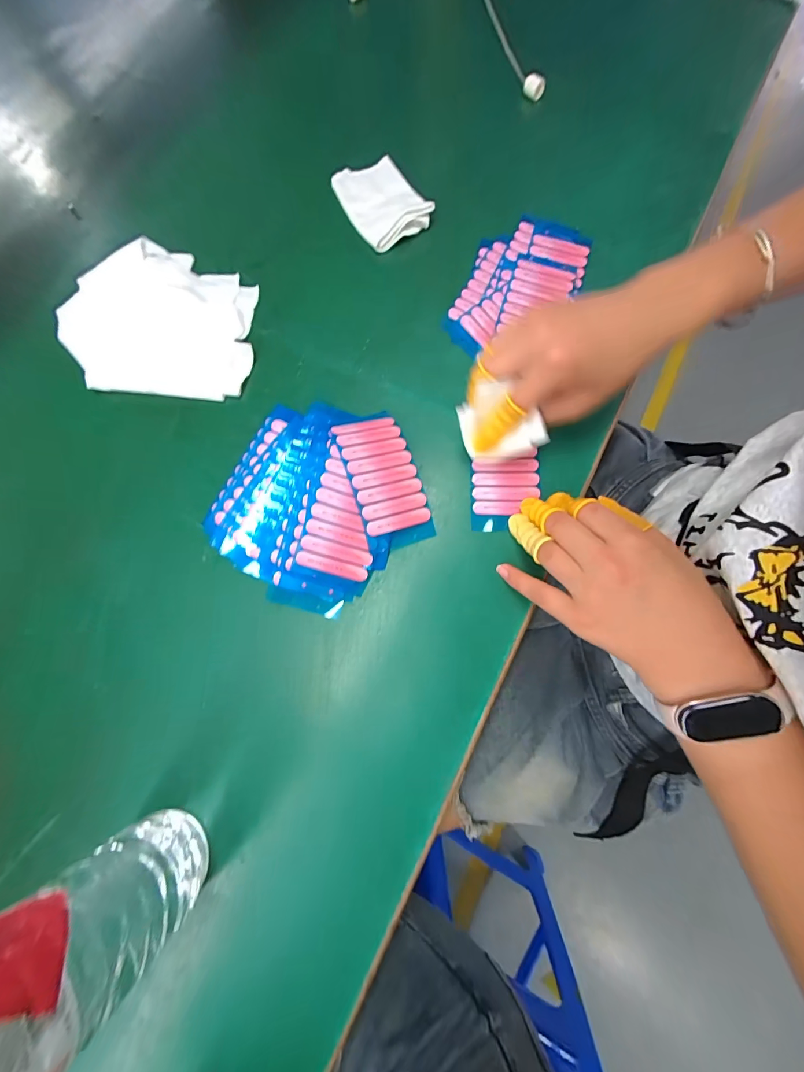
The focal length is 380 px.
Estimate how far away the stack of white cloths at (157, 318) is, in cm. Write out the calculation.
Opposite edges: (56, 318), (253, 318)
Real size ≈ 17.4 cm
Size in the image = 253 - 56 = 197 px
Distance from the camera = focal length · real size / size in the image = 380 · 17.4 / 197 = 33.6 cm
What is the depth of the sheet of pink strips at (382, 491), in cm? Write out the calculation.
Opposite edges: (364, 418), (403, 546)
Real size ≈ 10.2 cm
Size in the image = √((403 - 364)² + (546 - 418)²) = 134 px
Distance from the camera = focal length · real size / size in the image = 380 · 10.2 / 134 = 28.9 cm
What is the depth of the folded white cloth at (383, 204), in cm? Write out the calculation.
Opposite edges: (344, 168), (391, 249)
Real size ≈ 9.0 cm
Size in the image = √((391 - 344)² + (249 - 168)²) = 94 px
Distance from the camera = focal length · real size / size in the image = 380 · 9.0 / 94 = 36.4 cm
